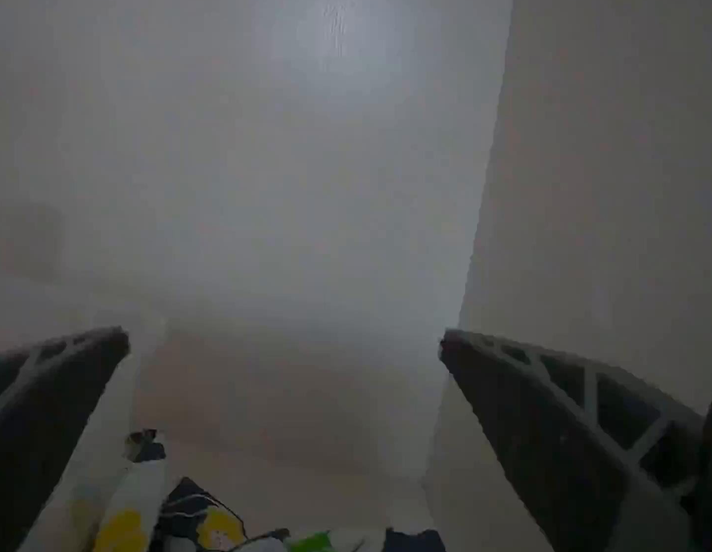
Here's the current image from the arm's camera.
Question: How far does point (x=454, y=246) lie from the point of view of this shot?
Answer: Point (x=454, y=246) has a depth from the camera of 54.2cm.

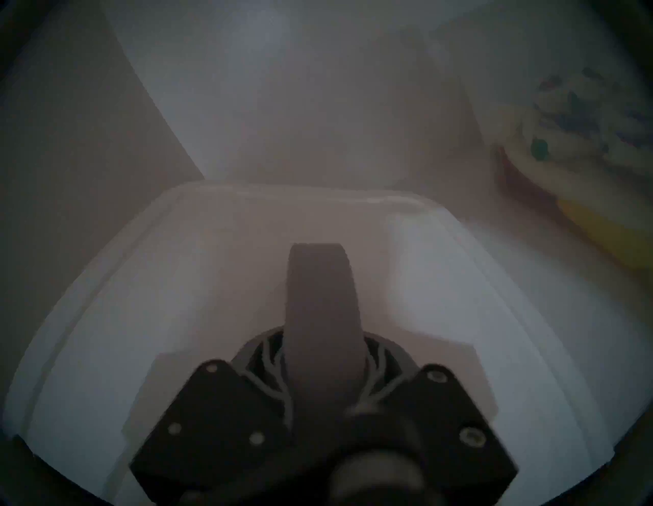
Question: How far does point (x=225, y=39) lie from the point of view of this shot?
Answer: Point (x=225, y=39) has a depth from the camera of 34.7cm.

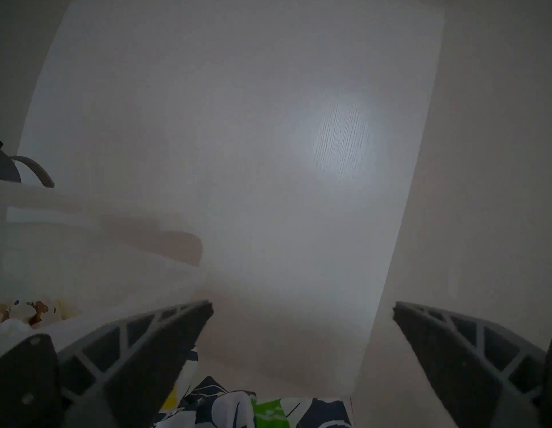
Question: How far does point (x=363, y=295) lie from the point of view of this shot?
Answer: Point (x=363, y=295) has a depth from the camera of 51.5cm.

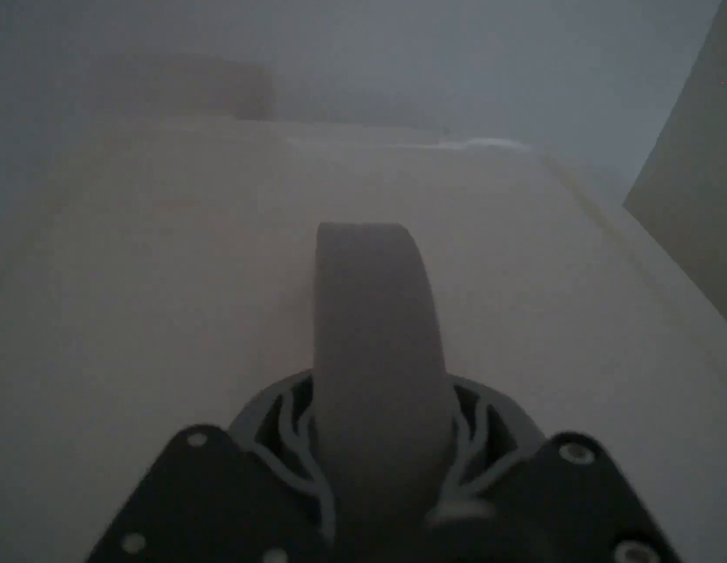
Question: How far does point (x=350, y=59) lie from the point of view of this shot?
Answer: Point (x=350, y=59) has a depth from the camera of 37.5cm.

